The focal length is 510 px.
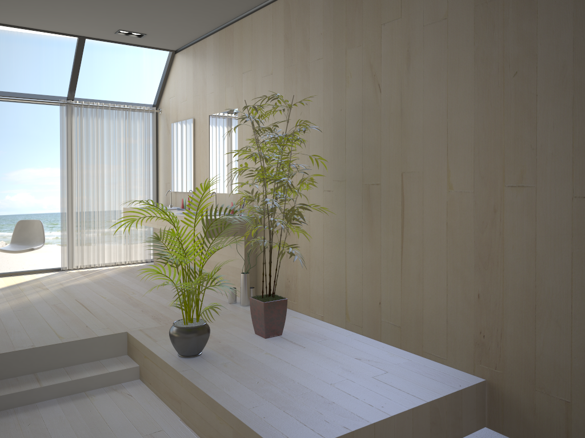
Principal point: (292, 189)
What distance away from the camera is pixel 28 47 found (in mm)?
15052

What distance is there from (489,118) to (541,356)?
1.27 meters

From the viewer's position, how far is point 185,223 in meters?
3.12

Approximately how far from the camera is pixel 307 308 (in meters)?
4.17

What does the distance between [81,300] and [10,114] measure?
12378 mm

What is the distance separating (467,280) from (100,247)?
493 centimetres

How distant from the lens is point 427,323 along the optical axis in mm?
3156

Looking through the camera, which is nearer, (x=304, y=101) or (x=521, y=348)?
(x=521, y=348)

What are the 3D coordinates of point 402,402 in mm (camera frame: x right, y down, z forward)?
(552, 1073, 2537)

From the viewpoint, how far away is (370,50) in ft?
11.6

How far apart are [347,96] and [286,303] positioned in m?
1.57

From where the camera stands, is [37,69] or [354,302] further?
[37,69]

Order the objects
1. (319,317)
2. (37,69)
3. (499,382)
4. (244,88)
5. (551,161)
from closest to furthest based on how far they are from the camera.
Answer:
(551,161)
(499,382)
(319,317)
(244,88)
(37,69)

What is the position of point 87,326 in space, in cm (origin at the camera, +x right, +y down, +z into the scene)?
(-157, 106, 387)

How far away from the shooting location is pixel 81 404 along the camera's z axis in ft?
10.2

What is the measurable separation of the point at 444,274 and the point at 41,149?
14956 mm

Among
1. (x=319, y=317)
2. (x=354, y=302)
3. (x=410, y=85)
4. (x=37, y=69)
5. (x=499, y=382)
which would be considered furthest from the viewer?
(x=37, y=69)

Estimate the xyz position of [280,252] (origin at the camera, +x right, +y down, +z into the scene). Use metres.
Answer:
(-0.08, 0.44, 3.52)

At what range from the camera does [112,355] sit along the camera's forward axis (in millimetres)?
3666

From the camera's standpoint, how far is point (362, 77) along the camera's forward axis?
3.61 m

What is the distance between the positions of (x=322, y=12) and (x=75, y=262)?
4354 millimetres

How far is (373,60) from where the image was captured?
3522mm

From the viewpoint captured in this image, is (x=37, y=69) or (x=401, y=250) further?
(x=37, y=69)
